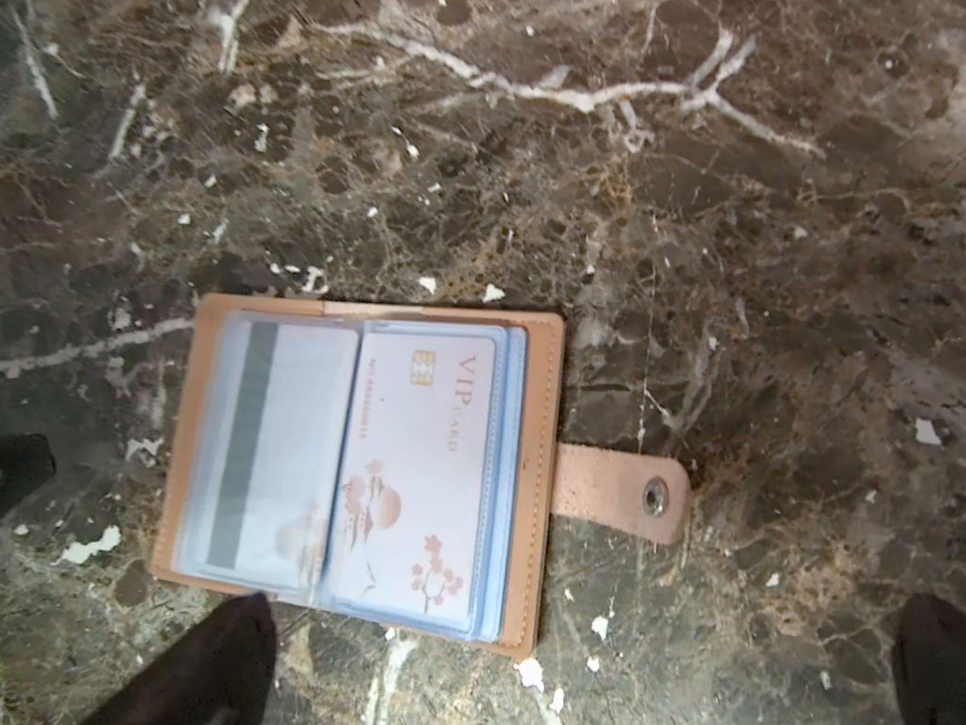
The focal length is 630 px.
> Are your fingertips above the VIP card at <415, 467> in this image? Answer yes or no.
no
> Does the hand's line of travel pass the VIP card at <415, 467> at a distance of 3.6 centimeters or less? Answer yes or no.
no
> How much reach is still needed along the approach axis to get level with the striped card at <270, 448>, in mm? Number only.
126
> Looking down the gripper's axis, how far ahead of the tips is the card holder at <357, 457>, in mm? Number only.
115
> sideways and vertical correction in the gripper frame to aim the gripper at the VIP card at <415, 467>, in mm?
55 to the left, 69 down
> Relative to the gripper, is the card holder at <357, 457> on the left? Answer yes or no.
yes
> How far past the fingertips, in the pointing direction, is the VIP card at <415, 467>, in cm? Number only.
10.7
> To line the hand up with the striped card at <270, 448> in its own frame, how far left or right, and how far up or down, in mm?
115 to the left, 77 down
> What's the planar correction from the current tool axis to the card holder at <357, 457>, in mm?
77 to the left, 71 down
